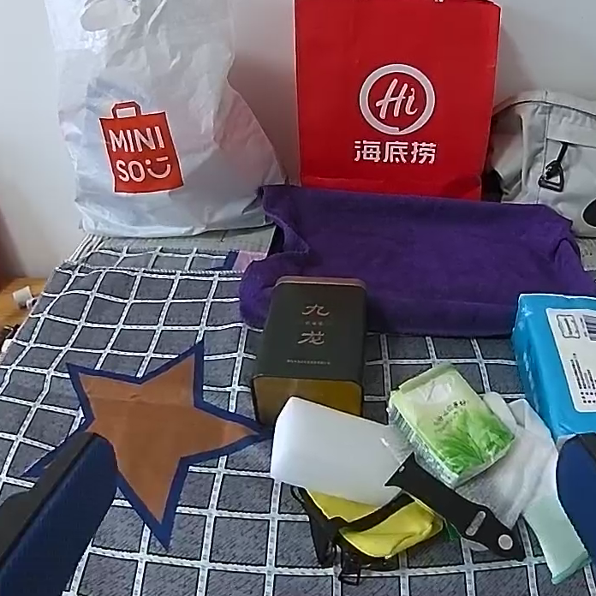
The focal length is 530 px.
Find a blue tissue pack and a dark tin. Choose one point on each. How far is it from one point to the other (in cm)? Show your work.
Blue tissue pack: at (589, 372), depth: about 37.0 cm
Dark tin: at (311, 347), depth: about 38.4 cm
Gap across the image: about 21.4 cm
Depth gap = 38.4 - 37.0 = 1.4 cm
Total distance = sqrt(gap across the image^2 + depth gap^2) = sqrt(21.4^2 + 1.4^2) = 21.4 cm
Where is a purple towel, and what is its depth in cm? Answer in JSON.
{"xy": [415, 249], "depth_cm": 59.4}
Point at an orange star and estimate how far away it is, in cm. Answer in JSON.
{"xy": [158, 426], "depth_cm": 39.1}
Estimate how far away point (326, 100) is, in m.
0.576
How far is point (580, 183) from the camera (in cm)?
60.3
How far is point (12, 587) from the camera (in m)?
0.062
